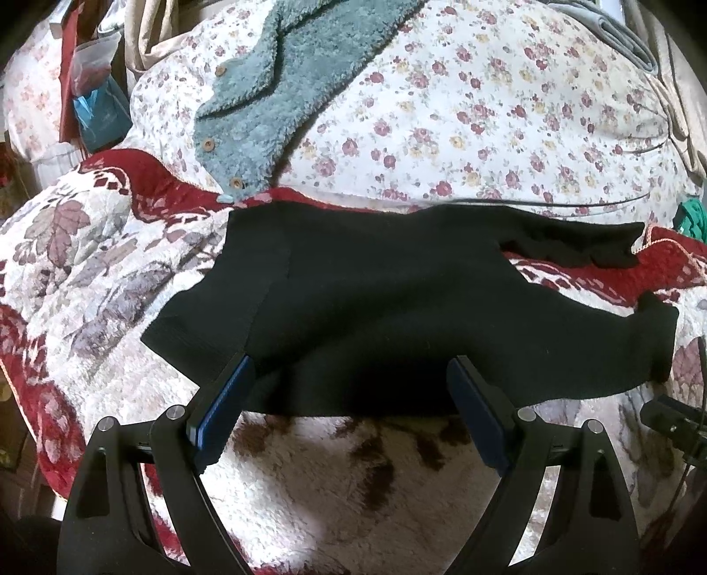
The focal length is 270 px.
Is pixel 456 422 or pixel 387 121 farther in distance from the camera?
pixel 387 121

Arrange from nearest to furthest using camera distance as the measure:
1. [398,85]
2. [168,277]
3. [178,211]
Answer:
1. [168,277]
2. [398,85]
3. [178,211]

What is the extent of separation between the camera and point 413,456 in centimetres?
12.5

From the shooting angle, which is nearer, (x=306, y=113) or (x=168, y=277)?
(x=168, y=277)

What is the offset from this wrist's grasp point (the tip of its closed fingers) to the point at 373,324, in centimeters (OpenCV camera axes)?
(1.5, -1.3, 3.8)

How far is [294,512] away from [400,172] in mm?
418

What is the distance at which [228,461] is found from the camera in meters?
0.118

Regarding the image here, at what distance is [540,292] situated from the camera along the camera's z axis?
0.657ft

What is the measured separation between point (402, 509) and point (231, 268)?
0.224m

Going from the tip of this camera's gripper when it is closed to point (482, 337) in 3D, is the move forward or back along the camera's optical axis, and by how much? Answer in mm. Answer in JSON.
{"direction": "forward", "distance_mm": 34}

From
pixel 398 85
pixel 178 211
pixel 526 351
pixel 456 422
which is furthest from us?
pixel 178 211

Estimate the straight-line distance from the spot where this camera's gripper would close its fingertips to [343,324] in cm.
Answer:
3.8

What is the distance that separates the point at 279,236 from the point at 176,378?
0.170 metres

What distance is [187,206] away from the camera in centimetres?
41.0

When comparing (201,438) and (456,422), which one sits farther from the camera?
(456,422)

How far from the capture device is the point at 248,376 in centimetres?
10.4

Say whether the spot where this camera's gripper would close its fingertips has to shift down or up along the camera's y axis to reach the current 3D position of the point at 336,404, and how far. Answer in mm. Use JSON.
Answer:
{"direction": "down", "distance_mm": 31}

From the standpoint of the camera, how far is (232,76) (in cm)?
37.8

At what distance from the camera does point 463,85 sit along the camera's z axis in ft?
1.100

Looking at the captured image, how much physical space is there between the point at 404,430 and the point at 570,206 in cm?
43.9

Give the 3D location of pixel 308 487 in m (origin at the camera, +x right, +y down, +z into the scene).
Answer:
(-0.022, 0.102, 0.113)

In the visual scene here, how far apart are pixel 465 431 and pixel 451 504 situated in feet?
0.152

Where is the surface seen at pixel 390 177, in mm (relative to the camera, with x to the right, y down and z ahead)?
(62, -172, 389)

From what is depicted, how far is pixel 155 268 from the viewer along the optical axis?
21.2cm

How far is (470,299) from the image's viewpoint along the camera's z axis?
0.191 m

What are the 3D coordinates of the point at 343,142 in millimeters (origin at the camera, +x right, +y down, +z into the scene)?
(-11, -234, 389)

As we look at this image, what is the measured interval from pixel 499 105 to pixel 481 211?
0.220 metres
